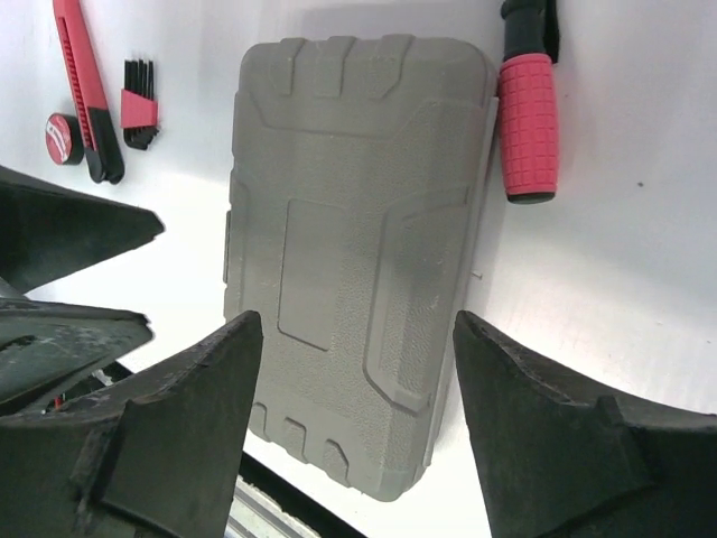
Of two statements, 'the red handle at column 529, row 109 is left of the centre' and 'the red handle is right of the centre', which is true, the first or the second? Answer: the second
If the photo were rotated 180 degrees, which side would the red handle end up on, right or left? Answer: left
